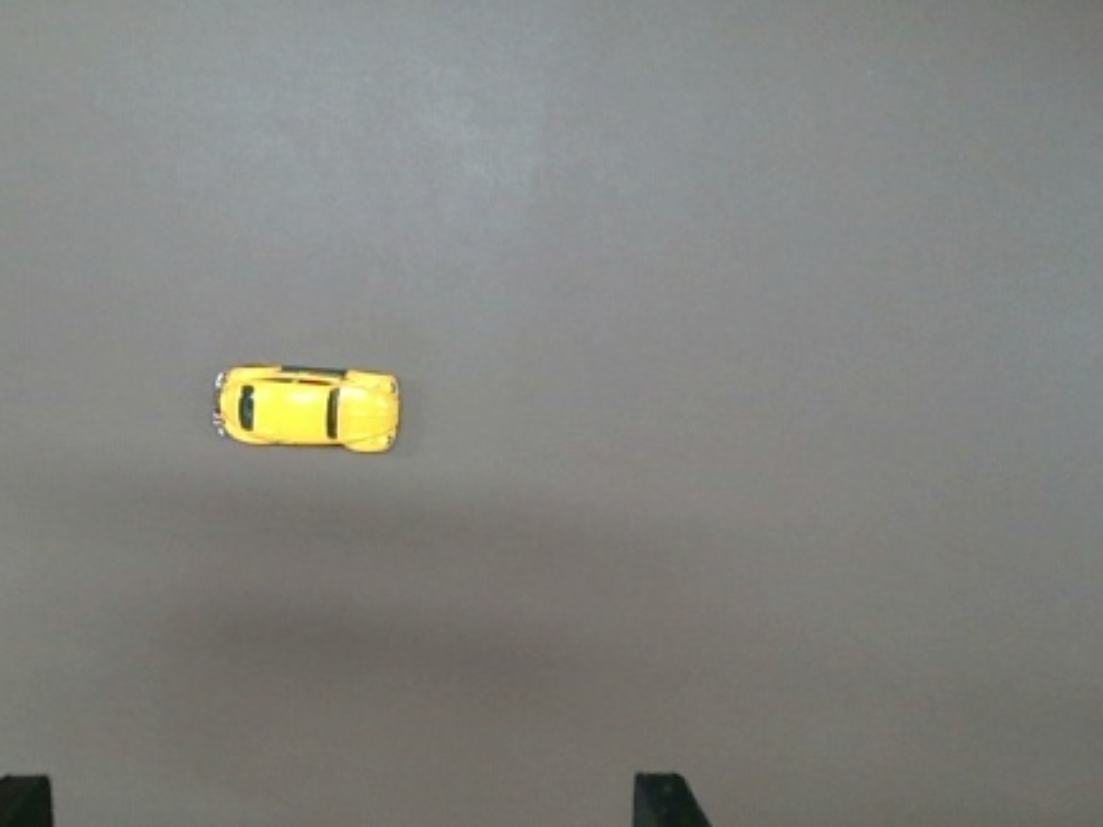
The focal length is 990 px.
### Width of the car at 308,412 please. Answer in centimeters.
~4.4 cm

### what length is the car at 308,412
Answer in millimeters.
~107 mm

